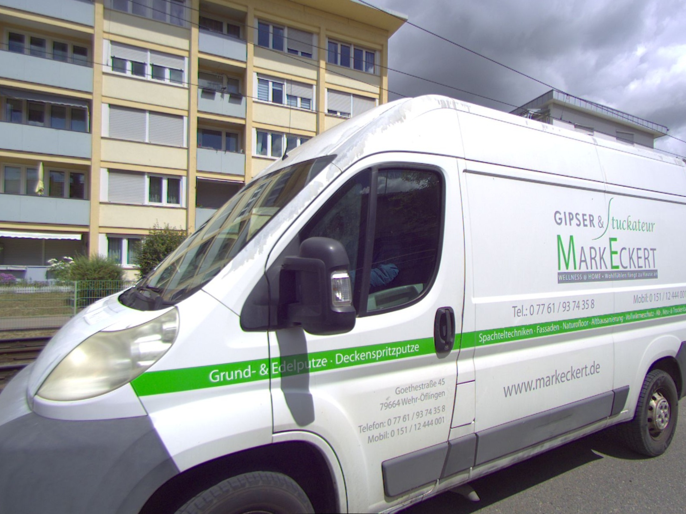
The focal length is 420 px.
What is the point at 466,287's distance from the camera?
1933mm

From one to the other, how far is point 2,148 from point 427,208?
19675mm

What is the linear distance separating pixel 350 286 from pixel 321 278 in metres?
0.35

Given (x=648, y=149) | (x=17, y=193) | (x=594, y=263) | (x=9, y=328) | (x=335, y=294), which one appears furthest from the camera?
(x=17, y=193)

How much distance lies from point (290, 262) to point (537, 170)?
2.07 meters

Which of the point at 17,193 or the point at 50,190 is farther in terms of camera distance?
the point at 50,190

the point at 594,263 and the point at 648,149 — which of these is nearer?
the point at 594,263

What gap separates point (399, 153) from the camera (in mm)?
3247

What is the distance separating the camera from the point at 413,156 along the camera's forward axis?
2.85 meters

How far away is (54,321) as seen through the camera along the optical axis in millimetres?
10362

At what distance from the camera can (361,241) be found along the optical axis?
405cm

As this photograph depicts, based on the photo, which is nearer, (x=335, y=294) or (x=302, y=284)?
(x=335, y=294)

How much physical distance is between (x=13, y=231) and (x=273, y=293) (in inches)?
717

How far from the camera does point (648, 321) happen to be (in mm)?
3293

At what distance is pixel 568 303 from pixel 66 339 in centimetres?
967

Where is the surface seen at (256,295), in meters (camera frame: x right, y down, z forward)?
(-0.54, 0.23, 2.64)

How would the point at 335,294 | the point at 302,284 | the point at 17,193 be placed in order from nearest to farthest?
the point at 335,294
the point at 302,284
the point at 17,193

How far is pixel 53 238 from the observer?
17769mm

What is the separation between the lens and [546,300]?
259 centimetres

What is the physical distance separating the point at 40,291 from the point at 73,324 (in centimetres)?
527

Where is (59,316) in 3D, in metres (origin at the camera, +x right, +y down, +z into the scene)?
(-7.50, 1.52, 11.25)

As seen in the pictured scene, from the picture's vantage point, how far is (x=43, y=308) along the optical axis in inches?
486

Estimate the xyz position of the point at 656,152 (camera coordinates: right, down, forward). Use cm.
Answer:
(271, -86, 362)
